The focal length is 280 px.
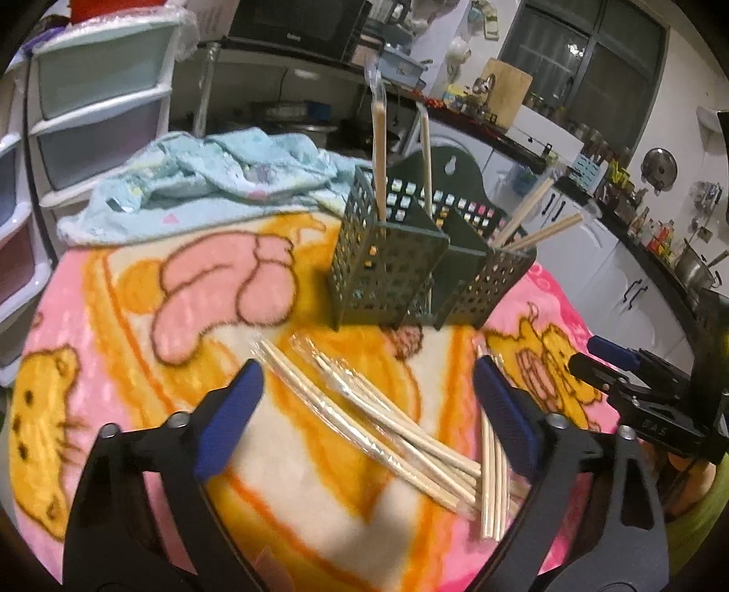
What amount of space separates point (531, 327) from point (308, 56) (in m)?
0.83

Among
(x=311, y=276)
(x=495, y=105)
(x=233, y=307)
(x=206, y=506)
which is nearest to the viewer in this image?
(x=206, y=506)

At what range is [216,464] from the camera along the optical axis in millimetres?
66

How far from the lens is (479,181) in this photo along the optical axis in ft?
0.82

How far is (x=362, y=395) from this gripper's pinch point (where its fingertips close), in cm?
8.0

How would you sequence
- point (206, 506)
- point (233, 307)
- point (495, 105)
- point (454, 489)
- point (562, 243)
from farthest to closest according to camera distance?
point (495, 105) → point (562, 243) → point (233, 307) → point (454, 489) → point (206, 506)

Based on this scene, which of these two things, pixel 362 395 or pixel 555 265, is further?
pixel 555 265

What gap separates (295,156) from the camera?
37.7cm

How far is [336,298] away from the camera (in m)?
0.25

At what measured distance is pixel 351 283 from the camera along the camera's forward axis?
214 mm

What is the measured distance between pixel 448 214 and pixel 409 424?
7.85 inches

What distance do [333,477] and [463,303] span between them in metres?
0.20

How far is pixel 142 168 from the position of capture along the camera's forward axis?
29.2 cm

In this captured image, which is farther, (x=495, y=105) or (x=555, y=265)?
(x=495, y=105)

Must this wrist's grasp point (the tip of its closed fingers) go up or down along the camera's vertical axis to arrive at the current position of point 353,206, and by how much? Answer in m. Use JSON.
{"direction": "up", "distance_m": 0.102}

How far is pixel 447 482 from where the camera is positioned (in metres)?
0.16

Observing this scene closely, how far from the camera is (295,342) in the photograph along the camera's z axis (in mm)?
218

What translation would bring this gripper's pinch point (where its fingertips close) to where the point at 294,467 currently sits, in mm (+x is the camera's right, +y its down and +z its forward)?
(-44, 77, 17)

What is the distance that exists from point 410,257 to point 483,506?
0.20 m

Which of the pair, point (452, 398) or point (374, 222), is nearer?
point (374, 222)

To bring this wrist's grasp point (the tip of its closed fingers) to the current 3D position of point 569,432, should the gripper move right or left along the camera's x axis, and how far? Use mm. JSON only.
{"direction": "right", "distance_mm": 57}

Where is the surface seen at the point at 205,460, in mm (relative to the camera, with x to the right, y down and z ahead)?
(-47, 50, 61)

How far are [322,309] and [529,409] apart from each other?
0.21 m

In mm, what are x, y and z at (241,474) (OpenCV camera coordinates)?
(-75, 112, 133)

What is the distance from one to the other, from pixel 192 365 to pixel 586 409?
0.44 m

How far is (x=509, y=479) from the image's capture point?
0.16m

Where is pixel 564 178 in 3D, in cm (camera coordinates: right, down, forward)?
(118.8, -66.7, 126.2)
